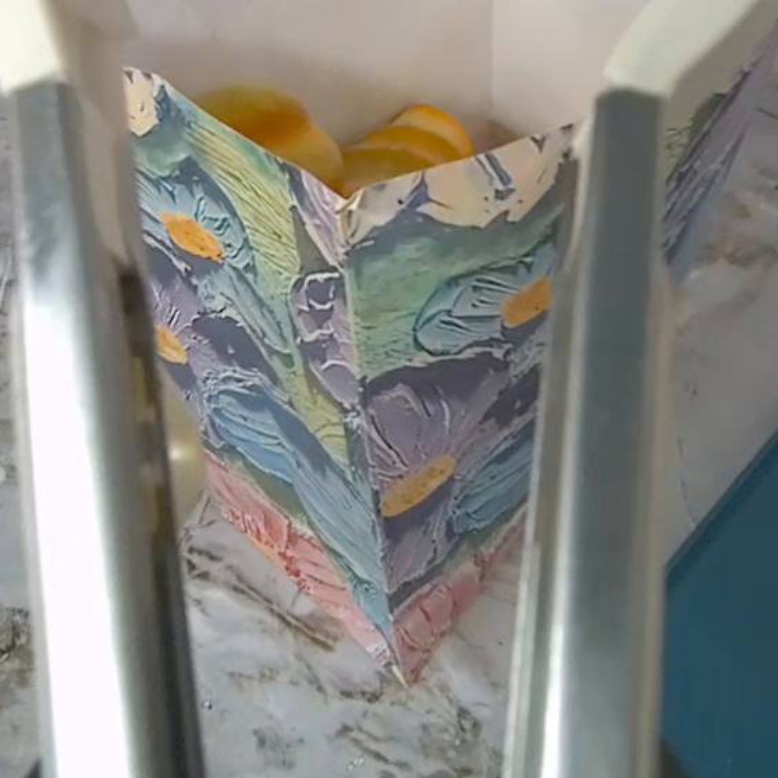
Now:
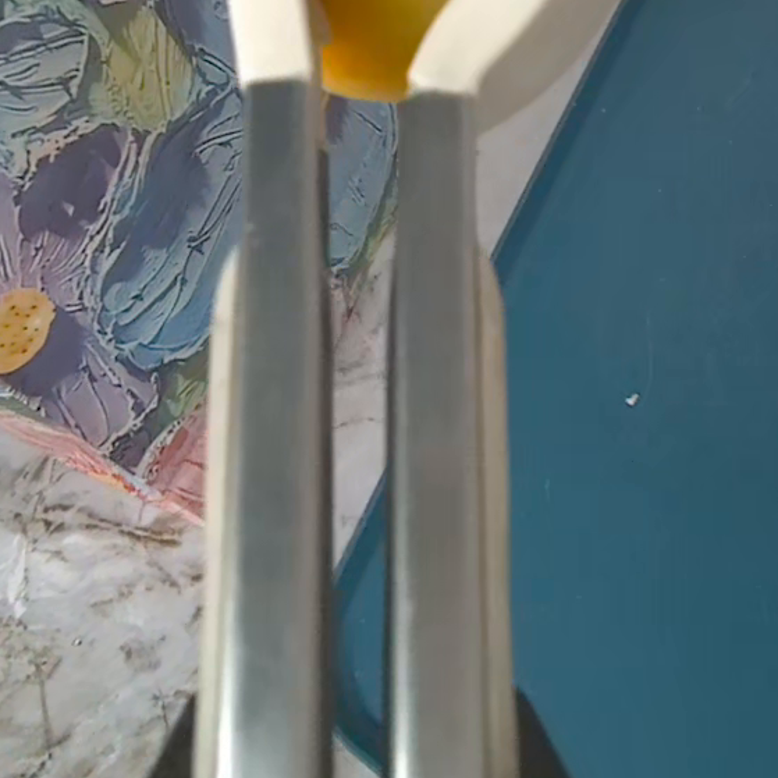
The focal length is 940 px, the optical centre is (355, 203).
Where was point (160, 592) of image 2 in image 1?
[304, 691]
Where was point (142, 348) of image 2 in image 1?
[463, 514]
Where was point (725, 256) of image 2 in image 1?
out of view
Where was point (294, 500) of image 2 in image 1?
moved
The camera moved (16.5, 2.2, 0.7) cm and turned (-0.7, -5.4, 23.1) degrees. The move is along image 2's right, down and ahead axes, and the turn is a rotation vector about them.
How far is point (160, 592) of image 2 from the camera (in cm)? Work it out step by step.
Match in image 1: (304, 691)
Lens distortion: small, but non-square pixels can throw off triangulation
Depth by eye ≈ 37.2 cm
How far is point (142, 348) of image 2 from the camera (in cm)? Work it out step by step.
Match in image 1: (463, 514)
Lens distortion: small, but non-square pixels can throw off triangulation
Depth by eye ≈ 29.7 cm
